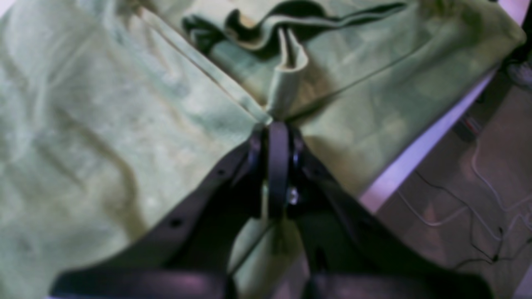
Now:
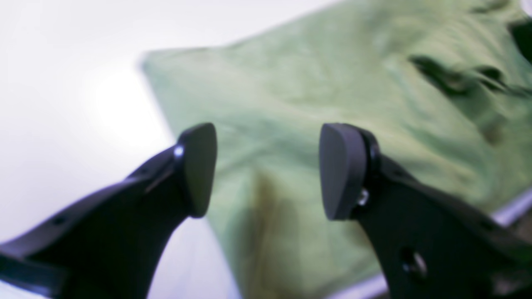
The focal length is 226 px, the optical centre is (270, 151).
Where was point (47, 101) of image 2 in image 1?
out of view
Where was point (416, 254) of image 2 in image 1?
on the gripper
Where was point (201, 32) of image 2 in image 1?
out of view
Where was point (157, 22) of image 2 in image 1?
out of view
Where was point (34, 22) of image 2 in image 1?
out of view
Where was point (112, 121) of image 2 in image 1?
out of view
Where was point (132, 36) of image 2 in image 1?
out of view
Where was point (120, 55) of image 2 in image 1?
out of view
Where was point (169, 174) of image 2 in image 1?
on the gripper
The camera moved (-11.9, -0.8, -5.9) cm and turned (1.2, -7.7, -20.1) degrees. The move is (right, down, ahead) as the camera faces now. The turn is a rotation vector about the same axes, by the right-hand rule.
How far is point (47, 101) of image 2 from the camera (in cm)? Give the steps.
In image 1: out of view, so can't triangulate
Depth by eye ~ 18.0 cm
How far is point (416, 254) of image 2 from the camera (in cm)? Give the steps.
In image 1: it moves with the camera, so can't triangulate
Depth by eye ~ 6.3 cm
